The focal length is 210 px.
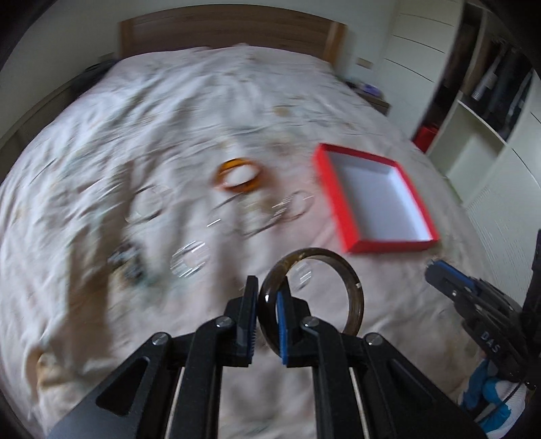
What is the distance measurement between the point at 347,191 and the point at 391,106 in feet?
5.777

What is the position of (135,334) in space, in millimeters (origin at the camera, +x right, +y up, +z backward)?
(-147, -119, -173)

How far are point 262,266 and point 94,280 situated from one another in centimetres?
22.5

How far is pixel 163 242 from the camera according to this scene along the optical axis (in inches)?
9.64

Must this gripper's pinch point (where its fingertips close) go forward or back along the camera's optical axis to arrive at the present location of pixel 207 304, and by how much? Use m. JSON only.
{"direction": "forward", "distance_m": 0.080}

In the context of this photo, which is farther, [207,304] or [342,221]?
[342,221]

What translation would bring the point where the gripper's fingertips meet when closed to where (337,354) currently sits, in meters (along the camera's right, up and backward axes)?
(0.023, -0.006, 0.075)

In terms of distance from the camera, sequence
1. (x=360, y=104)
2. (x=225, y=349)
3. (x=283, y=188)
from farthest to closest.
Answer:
(x=360, y=104) > (x=283, y=188) > (x=225, y=349)

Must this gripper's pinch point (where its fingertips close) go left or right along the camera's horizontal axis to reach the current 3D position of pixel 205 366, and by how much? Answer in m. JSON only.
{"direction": "left", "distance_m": 0.018}

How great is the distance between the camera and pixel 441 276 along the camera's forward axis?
130mm

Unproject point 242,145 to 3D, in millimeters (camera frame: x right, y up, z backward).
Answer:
(-48, 154, -366)

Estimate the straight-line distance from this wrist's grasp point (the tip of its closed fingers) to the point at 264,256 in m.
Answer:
0.130

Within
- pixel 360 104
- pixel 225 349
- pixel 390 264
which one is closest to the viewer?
pixel 225 349

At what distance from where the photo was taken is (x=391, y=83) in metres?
1.305

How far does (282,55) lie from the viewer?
1.001 metres

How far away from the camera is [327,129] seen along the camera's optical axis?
48.1 cm

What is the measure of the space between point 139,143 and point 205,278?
0.986 ft

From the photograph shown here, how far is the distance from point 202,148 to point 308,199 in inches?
8.67

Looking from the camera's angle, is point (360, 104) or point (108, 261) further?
point (360, 104)

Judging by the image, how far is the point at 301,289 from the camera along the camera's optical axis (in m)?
0.242

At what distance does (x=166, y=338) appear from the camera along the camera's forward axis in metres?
0.060

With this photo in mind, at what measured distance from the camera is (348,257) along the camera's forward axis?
270 millimetres

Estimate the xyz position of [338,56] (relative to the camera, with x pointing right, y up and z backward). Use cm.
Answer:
(64.6, 155.4, -132.3)

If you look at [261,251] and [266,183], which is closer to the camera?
[261,251]

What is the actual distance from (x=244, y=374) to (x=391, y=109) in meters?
2.067

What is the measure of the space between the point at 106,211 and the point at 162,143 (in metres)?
0.174

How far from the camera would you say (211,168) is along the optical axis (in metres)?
0.338
